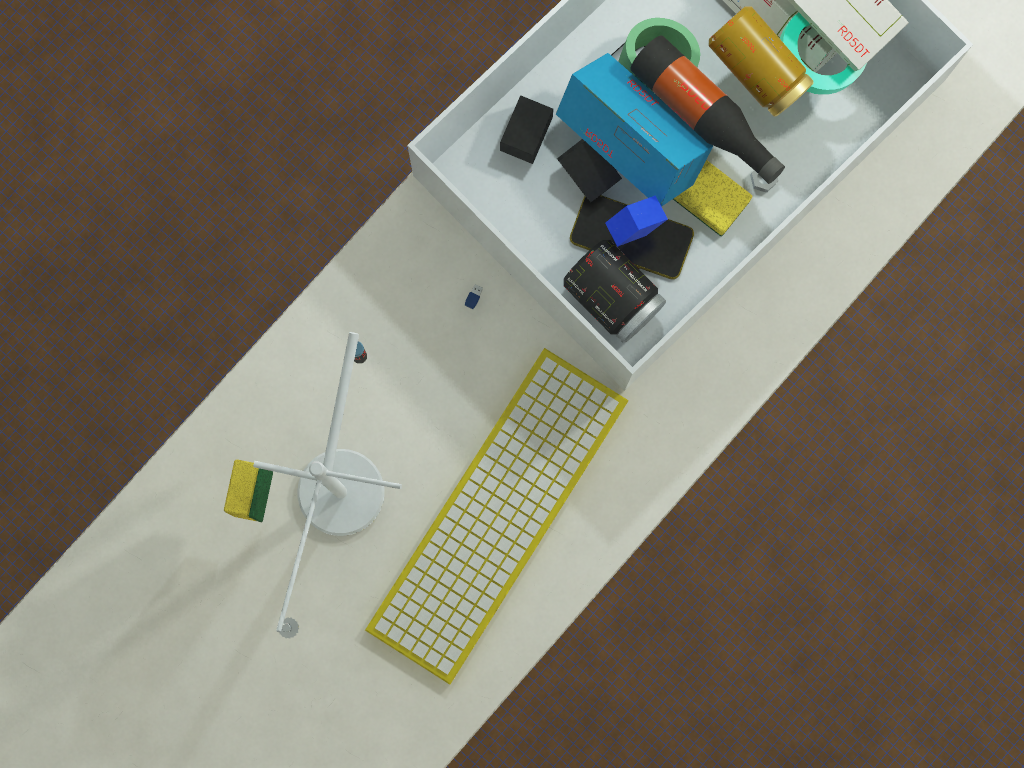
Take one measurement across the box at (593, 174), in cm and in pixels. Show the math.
Physical size ≈ 7.3 cm
Opposite edges: (572, 146), (606, 190)
Apparent size = √((606 - 572)² + (190 - 146)²) = 56 px
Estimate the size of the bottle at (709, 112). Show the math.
Physical size ≈ 23.5 cm
Opposite edges: (642, 49), (777, 175)
Apparent size = √((777 - 642)² + (175 - 49)²) = 185 px
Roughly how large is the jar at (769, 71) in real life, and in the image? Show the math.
Physical size ≈ 12.9 cm
Opposite edges: (727, 23), (795, 100)
Apparent size = √((795 - 727)² + (100 - 23)²) = 103 px
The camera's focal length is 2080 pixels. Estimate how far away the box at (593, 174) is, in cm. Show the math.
Distance from the camera = focal length × physical size / apparent size = 2080 × 7.3 / 56 = 271.1 cm
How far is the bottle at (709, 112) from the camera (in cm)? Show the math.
Distance from the camera = focal length × physical size / apparent size = 2080 × 23.5 / 185 = 264.2 cm
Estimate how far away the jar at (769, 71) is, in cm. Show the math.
Distance from the camera = focal length × physical size / apparent size = 2080 × 12.9 / 103 = 260.5 cm
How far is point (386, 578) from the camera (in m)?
2.691
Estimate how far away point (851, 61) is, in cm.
262.7
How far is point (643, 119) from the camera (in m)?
2.632
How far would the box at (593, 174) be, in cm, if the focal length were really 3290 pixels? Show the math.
Distance from the camera = focal length × physical size / apparent size = 3290 × 7.3 / 56 = 428.9 cm
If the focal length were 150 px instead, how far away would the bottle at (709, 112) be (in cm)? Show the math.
Distance from the camera = focal length × physical size / apparent size = 150 × 23.5 / 185 = 19.1 cm
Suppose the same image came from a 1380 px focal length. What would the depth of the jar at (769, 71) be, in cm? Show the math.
Distance from the camera = focal length × physical size / apparent size = 1380 × 12.9 / 103 = 172.8 cm
